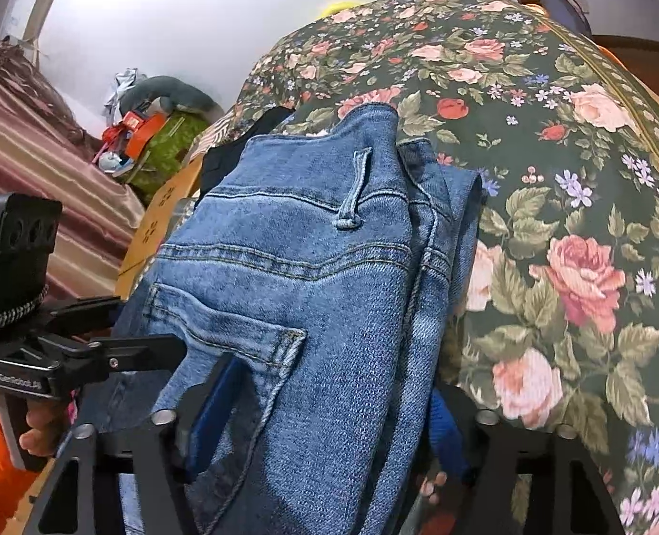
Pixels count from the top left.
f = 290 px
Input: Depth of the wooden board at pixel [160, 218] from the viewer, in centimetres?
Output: 72.1 centimetres
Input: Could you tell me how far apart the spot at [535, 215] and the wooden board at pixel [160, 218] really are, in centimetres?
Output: 83.8 centimetres
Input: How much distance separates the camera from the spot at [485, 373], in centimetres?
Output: 11.5 centimetres
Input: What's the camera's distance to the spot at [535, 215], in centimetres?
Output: 14.1 centimetres
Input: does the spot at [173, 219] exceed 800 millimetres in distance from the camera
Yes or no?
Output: no
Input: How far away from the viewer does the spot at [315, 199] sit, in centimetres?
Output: 14.0 centimetres
